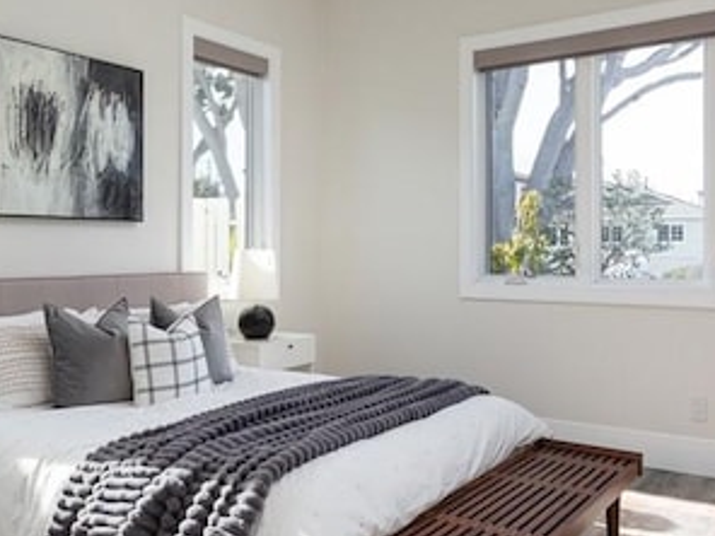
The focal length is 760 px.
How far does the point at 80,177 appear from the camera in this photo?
3.70 meters

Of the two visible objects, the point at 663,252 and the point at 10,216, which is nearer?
the point at 10,216

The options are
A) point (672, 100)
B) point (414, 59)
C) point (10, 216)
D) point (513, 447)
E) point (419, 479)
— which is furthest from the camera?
point (414, 59)

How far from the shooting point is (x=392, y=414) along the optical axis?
2660 mm

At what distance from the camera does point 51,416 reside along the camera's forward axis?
9.19 ft

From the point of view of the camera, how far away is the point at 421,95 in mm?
4844

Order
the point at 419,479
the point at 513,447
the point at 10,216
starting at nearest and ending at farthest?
the point at 419,479 → the point at 513,447 → the point at 10,216

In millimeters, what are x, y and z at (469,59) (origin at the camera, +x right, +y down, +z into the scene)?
(697, -1292, 4630)

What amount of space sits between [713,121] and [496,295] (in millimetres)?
1532

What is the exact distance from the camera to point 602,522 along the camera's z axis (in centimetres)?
325

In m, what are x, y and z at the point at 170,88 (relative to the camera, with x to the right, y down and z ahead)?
(-1.03, -1.00, 4.20)

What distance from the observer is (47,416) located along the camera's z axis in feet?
9.20

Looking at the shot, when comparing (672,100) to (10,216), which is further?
(672,100)

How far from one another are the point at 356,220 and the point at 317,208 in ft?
1.01

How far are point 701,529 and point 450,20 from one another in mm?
3200

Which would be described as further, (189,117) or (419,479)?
(189,117)

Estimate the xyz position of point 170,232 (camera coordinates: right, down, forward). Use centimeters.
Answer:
(-103, -20, 420)

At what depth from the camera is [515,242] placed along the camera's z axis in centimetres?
461

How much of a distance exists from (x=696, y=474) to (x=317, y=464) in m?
2.61

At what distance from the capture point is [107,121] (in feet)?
12.5

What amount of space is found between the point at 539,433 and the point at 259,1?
3.21 metres

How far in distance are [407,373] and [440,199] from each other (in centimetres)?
114

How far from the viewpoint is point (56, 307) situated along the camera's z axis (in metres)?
3.27
